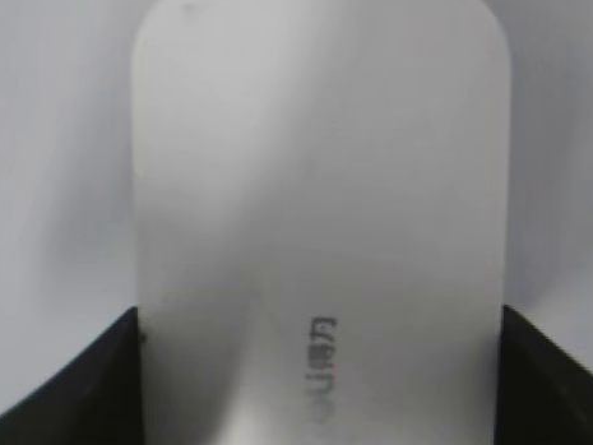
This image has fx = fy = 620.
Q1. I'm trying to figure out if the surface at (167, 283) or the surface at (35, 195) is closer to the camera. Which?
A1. the surface at (167, 283)

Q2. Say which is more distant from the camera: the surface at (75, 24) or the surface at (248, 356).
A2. the surface at (75, 24)

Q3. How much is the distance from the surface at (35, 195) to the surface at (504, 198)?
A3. about 98 mm

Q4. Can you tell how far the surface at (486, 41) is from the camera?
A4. about 103 mm

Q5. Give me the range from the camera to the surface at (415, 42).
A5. about 104 mm

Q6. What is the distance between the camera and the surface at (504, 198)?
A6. about 105 mm

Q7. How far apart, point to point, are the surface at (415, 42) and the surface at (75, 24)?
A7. about 71 mm

